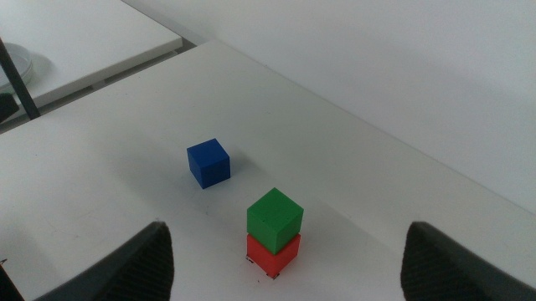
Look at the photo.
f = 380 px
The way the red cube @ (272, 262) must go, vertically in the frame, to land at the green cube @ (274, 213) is up.
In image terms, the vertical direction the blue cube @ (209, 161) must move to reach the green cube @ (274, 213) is down.
